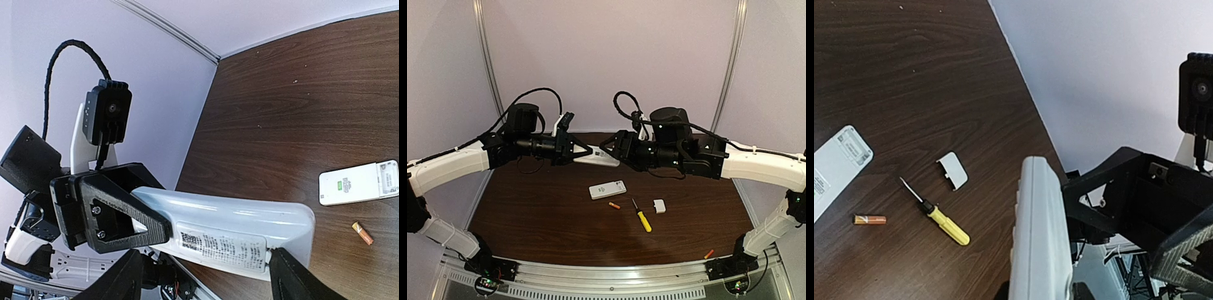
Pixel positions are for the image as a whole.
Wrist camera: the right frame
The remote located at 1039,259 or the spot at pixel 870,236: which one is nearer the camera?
remote located at 1039,259
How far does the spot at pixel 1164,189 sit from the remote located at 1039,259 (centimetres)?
13.3
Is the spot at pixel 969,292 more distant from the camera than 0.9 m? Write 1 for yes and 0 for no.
0
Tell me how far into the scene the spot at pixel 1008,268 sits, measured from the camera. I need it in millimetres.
468
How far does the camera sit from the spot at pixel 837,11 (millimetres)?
321
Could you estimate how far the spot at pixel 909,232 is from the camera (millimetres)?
343
